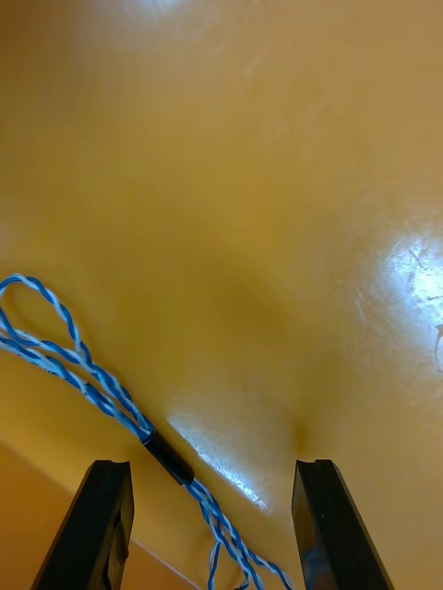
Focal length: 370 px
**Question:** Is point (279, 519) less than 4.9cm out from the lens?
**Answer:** No.

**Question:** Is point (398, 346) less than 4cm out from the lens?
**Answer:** No.

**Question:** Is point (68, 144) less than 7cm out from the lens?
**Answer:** No.

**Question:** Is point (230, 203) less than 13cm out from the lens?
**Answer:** Yes.

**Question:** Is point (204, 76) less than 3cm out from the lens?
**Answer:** No.

